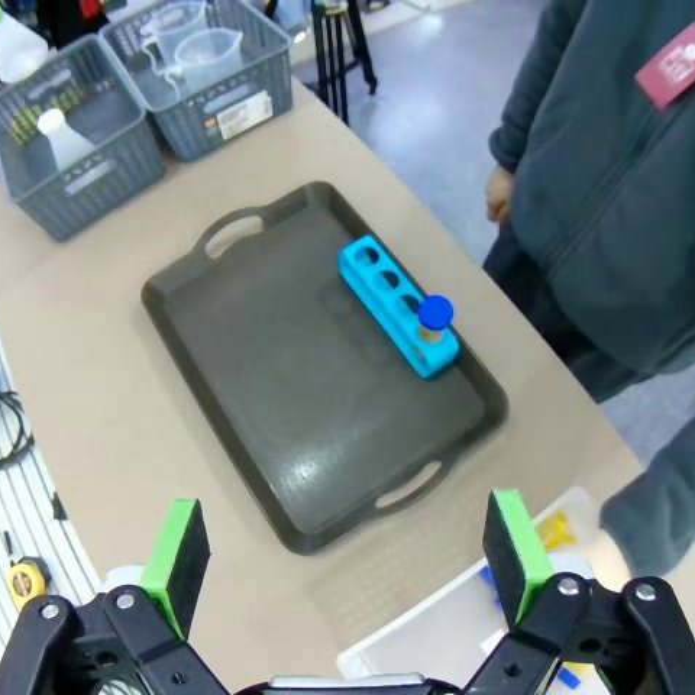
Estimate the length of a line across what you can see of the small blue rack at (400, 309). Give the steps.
True span ≈ 17.3 cm
Opposite edges: (351, 244), (445, 366)
Apparent span = √((445 − 351)² + (366 − 244)²) = 154 px
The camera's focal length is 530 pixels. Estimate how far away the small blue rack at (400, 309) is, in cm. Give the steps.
Distance = focal length × true span / apparent span = 530 × 17.3 / 154 = 59.5 cm
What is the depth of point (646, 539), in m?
0.39
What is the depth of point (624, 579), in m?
0.45
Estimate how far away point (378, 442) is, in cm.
56.9
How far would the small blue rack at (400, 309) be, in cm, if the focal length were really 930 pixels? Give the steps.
Distance = focal length × true span / apparent span = 930 × 17.3 / 154 = 104.5 cm
